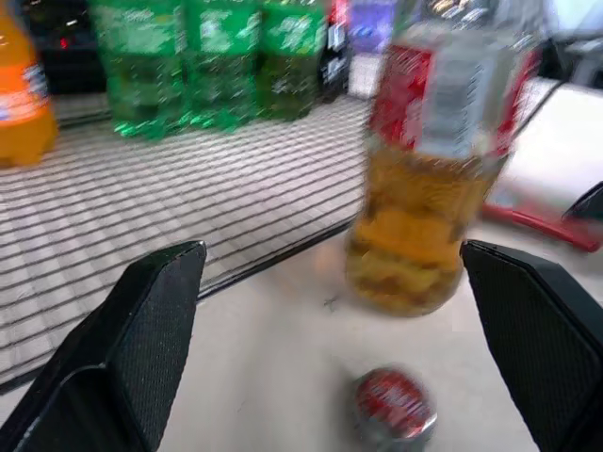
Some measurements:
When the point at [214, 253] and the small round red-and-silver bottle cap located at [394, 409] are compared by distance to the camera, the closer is the small round red-and-silver bottle cap located at [394, 409].
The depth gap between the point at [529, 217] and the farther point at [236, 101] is 0.091 m.
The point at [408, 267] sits 0.155 m from the camera.
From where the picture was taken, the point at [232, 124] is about 0.330 m away.
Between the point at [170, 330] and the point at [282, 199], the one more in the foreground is the point at [170, 330].
